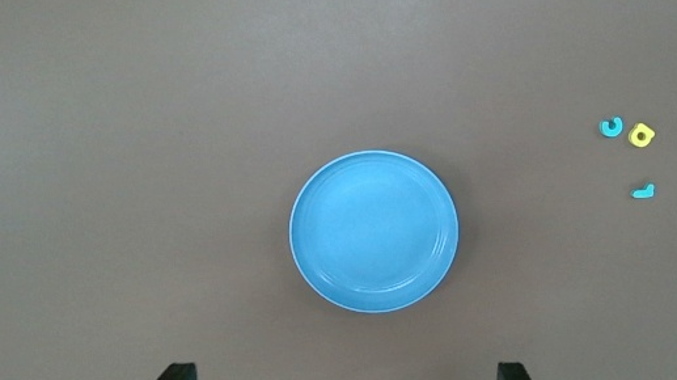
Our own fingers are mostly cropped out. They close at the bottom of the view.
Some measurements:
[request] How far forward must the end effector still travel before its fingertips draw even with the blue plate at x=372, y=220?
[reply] The blue plate at x=372, y=220 is 44.7 centimetres ahead.
